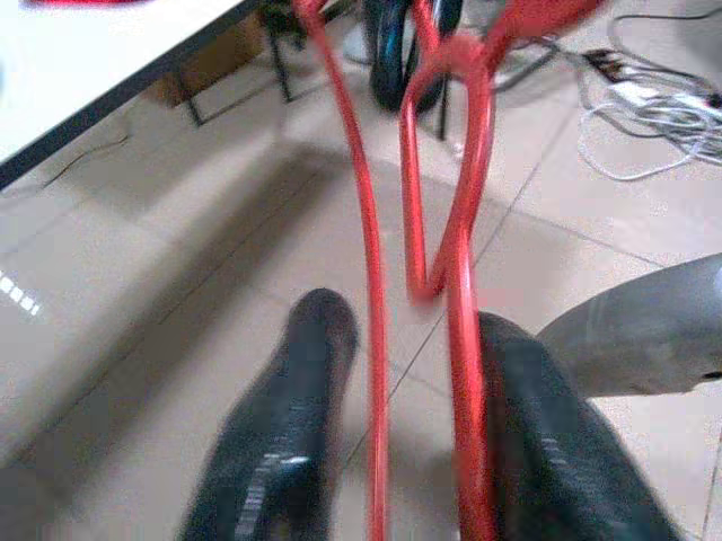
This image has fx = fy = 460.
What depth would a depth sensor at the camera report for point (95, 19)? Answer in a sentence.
Along the camera's viewing axis, point (95, 19) is 0.440 m out.

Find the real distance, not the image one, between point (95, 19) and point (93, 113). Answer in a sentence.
In the real scene, point (95, 19) and point (93, 113) are separated by 0.165 m, point to point.

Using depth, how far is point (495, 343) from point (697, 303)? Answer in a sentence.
The distance of point (495, 343) from point (697, 303) is about 0.329 m.

